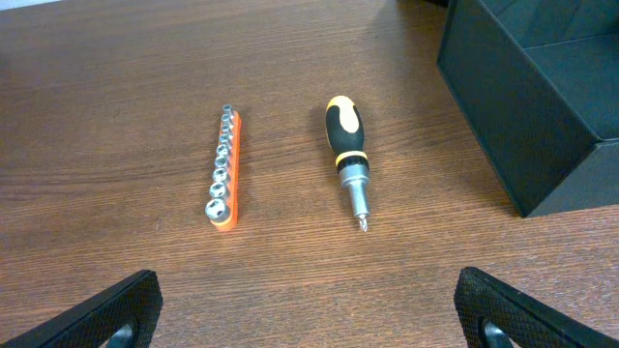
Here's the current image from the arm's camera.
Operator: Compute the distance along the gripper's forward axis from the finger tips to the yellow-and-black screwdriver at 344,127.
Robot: 16.8 centimeters in the pointing direction.
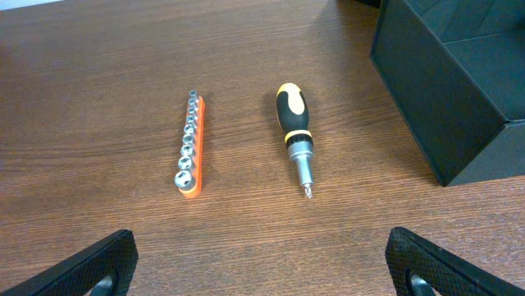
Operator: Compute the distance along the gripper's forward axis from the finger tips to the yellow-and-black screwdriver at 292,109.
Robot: 16.8 centimeters in the pointing direction.
